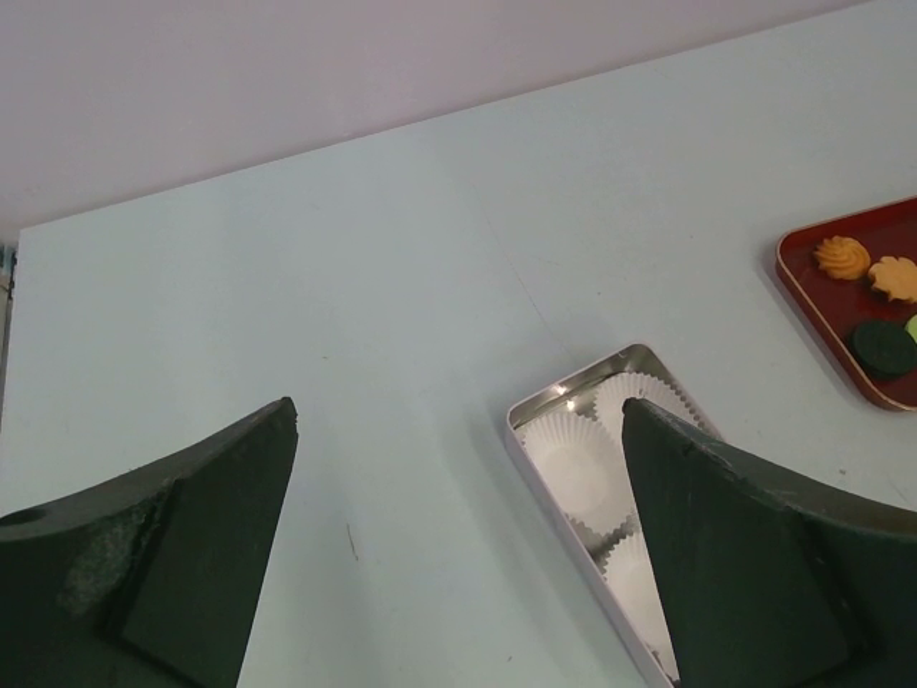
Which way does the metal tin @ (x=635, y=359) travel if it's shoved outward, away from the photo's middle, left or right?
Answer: Right
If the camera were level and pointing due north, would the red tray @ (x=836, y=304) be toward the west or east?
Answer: East
